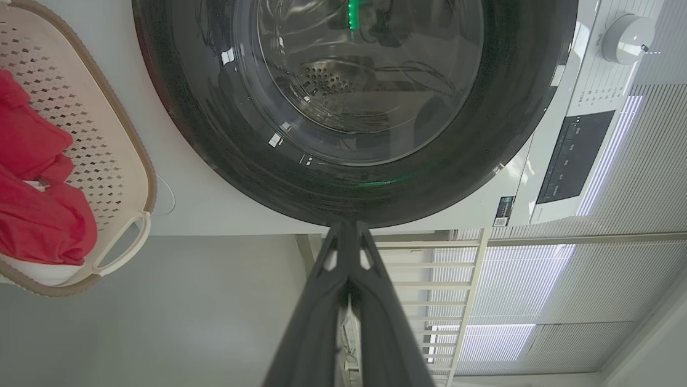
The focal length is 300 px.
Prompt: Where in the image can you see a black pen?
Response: No black pen in this image.

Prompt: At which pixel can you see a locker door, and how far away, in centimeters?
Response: Locker door not found.

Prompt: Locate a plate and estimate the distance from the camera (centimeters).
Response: Plate not found.

